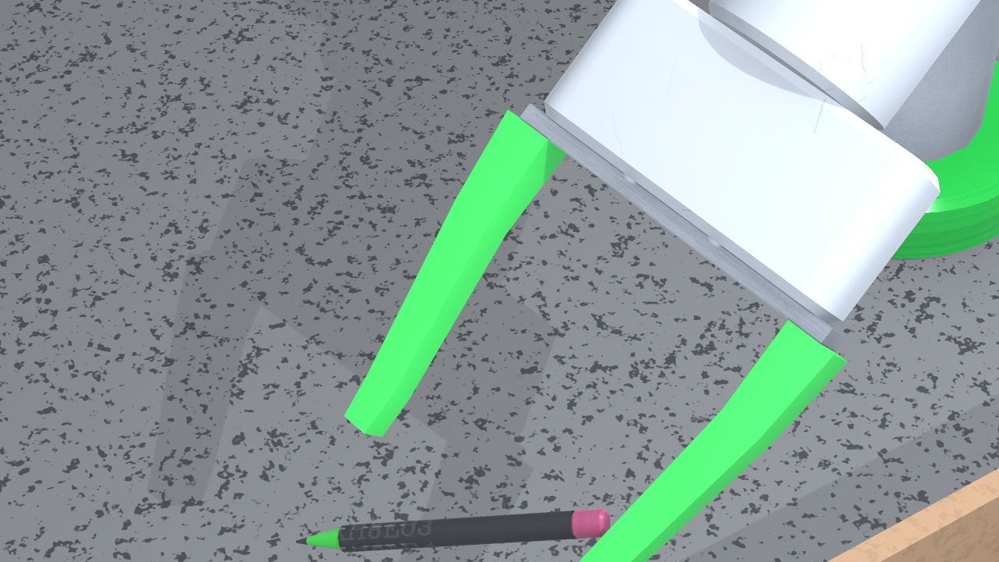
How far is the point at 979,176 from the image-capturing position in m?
0.865

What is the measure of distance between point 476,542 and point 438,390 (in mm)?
215

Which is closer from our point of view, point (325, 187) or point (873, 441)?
point (873, 441)

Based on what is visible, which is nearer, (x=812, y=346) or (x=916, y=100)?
(x=812, y=346)

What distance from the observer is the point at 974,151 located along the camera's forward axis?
2.879 ft

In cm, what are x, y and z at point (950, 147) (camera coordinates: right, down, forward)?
(20.3, -6.0, 87.3)

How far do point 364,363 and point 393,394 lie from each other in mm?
210

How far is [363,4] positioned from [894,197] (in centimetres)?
51.3

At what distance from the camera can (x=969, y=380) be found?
32.33 inches

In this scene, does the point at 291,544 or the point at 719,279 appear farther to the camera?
the point at 719,279

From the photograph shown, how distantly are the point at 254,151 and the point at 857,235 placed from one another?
1.427 ft

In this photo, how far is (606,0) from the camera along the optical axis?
102.5 cm

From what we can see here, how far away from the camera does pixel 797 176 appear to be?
57.1 centimetres

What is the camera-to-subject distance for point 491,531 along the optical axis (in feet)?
1.976

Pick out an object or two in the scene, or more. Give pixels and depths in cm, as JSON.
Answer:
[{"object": "pen", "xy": [464, 531], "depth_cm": 60.6}]

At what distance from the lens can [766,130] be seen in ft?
1.891

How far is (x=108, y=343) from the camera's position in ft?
2.750

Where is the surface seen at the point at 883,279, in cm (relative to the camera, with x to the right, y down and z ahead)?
(17.2, -0.1, 86.7)
